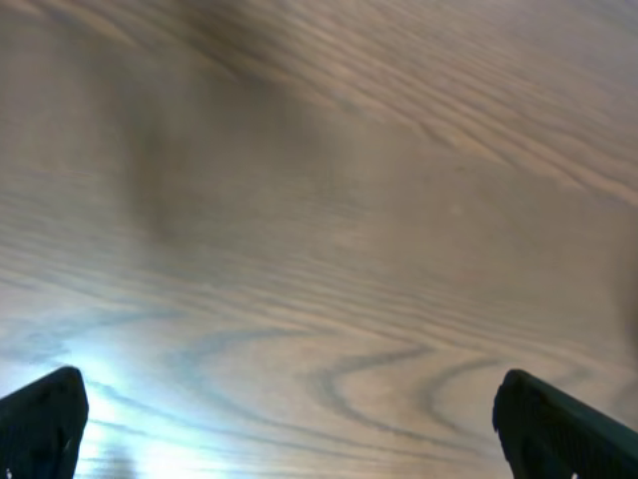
farther of the spot at pixel (513, 52) and the spot at pixel (287, 429): The spot at pixel (513, 52)
camera-to-spot at pixel (554, 113) distance: 44.9 cm
farther from camera (the spot at pixel (609, 37) vs the spot at pixel (400, 309)): The spot at pixel (609, 37)
camera depth of the spot at pixel (51, 326): 26.9 cm
